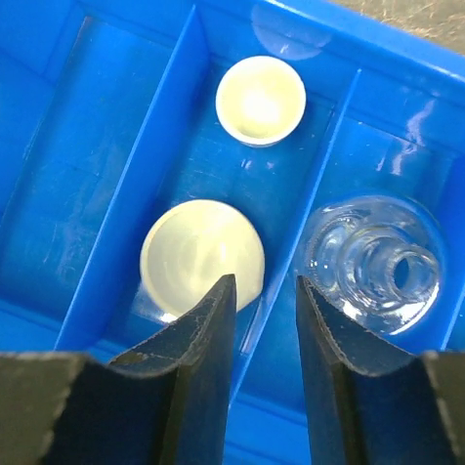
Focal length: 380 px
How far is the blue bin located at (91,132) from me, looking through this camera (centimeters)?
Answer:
22.9cm
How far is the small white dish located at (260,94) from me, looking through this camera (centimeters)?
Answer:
20.0cm
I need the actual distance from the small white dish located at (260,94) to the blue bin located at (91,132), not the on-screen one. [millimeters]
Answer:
108mm
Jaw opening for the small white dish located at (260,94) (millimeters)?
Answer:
45mm
